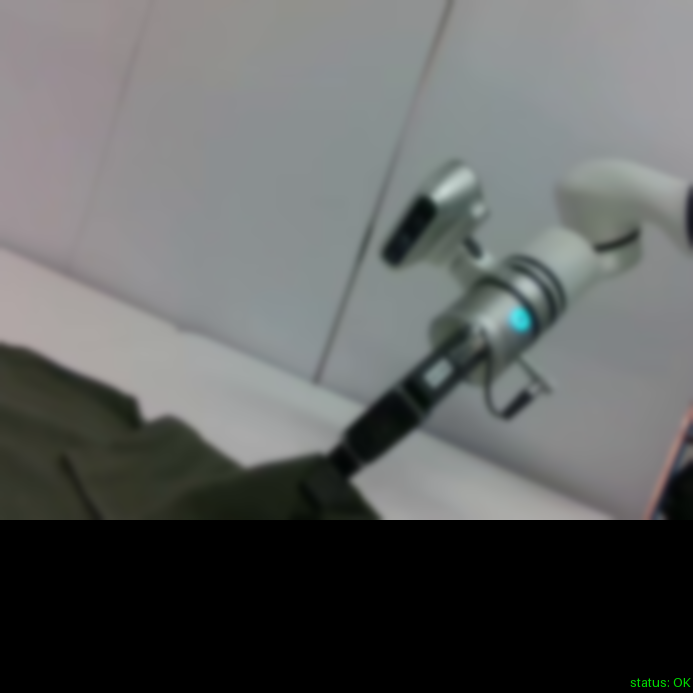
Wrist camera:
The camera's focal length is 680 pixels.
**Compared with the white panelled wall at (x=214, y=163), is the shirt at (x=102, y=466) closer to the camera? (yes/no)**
yes

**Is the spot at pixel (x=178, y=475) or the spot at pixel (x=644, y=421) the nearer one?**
the spot at pixel (x=178, y=475)

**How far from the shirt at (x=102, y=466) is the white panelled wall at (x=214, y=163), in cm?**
53.0 cm

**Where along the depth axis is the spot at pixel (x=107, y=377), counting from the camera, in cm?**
62.2 cm

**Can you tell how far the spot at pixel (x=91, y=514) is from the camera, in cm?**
38.6 cm

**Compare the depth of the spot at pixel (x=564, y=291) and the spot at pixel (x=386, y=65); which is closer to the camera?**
the spot at pixel (x=564, y=291)

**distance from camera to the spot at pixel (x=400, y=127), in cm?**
83.4 cm

